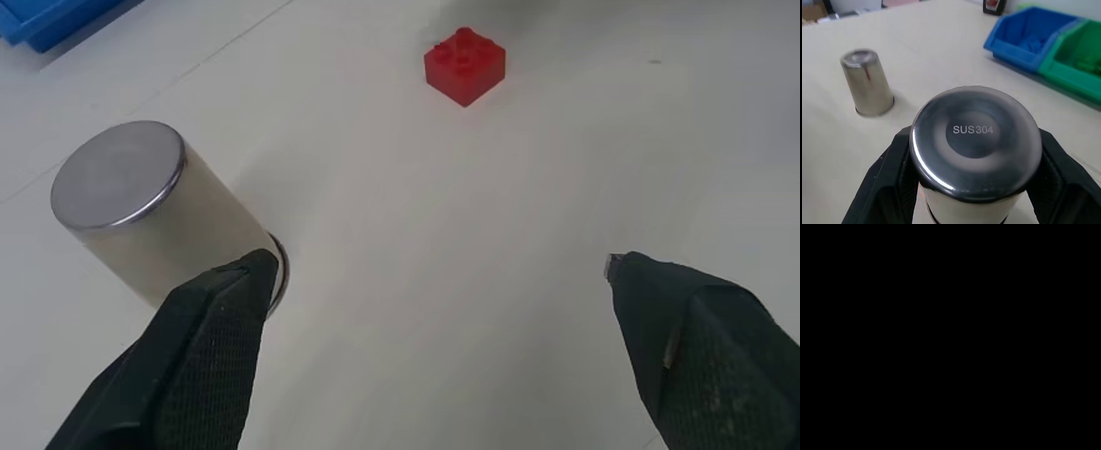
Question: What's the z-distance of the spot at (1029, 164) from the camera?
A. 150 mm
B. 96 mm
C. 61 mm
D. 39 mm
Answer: C.

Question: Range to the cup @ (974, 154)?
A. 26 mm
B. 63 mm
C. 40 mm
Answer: B.

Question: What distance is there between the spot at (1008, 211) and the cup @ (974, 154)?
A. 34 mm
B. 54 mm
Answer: A.

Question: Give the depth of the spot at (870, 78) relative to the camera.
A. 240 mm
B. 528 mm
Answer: A.

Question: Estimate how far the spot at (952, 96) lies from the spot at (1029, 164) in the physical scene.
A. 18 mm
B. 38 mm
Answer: B.

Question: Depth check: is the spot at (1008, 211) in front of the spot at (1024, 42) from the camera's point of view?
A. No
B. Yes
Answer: B.

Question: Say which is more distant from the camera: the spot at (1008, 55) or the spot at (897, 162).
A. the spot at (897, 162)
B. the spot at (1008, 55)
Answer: B.

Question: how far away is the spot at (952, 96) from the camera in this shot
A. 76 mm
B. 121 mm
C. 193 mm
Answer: A.

